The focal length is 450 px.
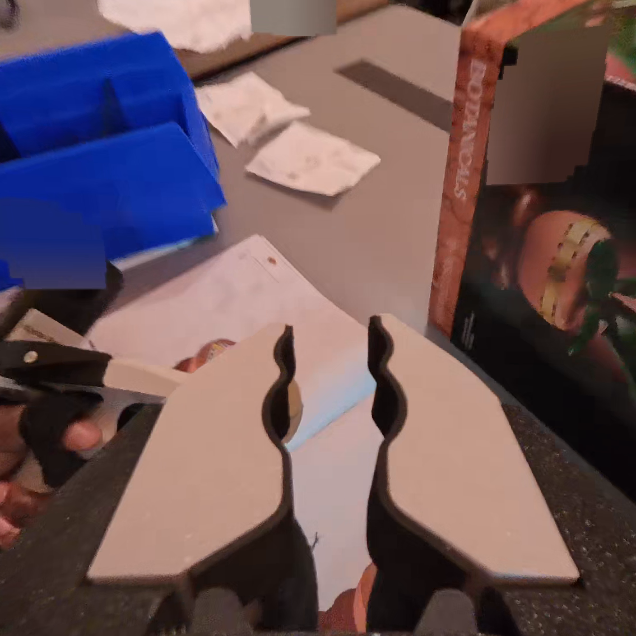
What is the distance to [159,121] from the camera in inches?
20.72

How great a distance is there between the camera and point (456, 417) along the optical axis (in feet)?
0.286

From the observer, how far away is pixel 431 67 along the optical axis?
0.593 metres

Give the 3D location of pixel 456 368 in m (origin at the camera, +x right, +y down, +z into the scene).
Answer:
(0.032, 0.012, 0.102)

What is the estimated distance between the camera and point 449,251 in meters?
0.275

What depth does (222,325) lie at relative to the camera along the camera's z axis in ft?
1.179

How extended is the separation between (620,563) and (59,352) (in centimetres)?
22.3

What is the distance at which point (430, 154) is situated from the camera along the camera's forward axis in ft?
1.562

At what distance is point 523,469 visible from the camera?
7.5 centimetres

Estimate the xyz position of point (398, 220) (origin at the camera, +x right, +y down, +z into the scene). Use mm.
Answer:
(74, -86, 415)

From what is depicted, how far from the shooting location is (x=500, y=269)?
0.242m

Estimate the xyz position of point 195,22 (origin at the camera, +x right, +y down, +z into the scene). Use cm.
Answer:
(-15.2, -36.6, 61.3)

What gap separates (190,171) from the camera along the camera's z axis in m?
0.369
